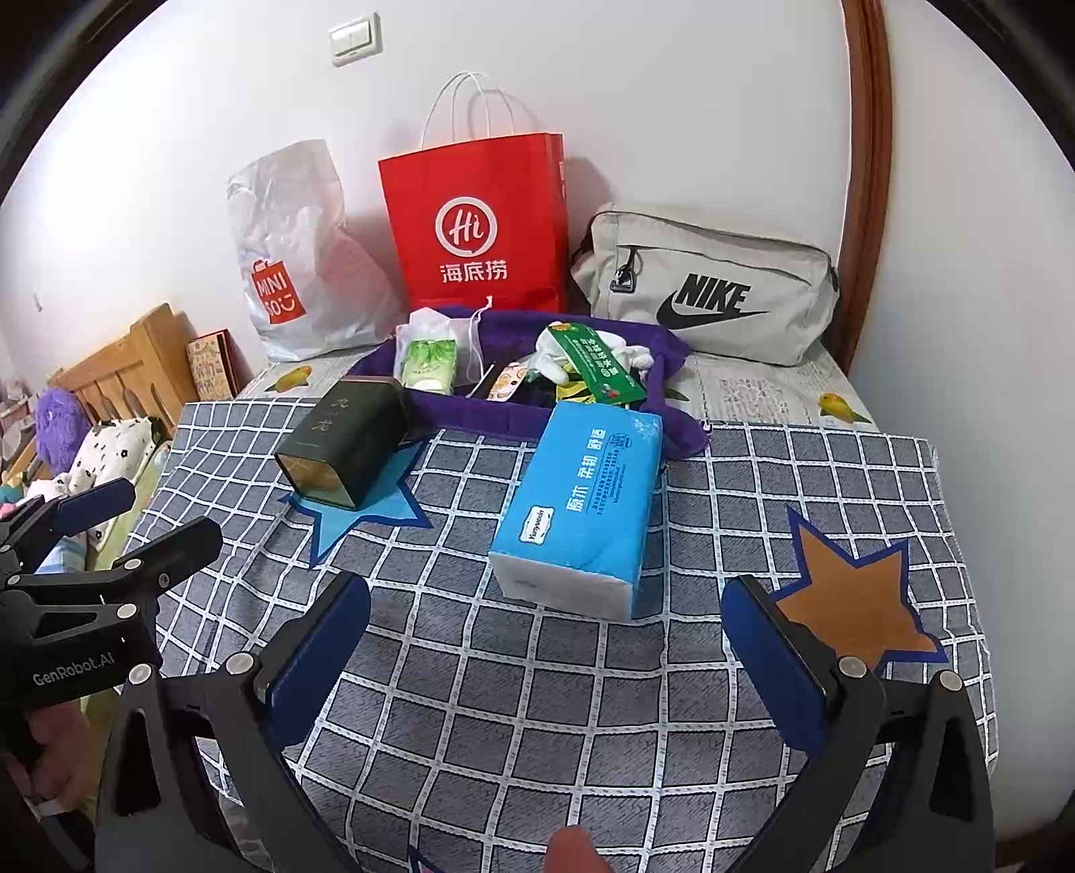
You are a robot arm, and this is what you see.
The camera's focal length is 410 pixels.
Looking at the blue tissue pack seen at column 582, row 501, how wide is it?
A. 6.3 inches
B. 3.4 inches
B
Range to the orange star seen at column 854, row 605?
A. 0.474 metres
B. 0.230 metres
B
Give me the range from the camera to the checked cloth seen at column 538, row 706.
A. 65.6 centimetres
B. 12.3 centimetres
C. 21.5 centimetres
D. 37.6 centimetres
C
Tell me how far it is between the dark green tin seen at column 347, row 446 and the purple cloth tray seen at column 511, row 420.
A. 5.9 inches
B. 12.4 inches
A
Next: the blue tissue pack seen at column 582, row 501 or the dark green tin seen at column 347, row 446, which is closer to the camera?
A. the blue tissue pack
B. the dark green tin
A
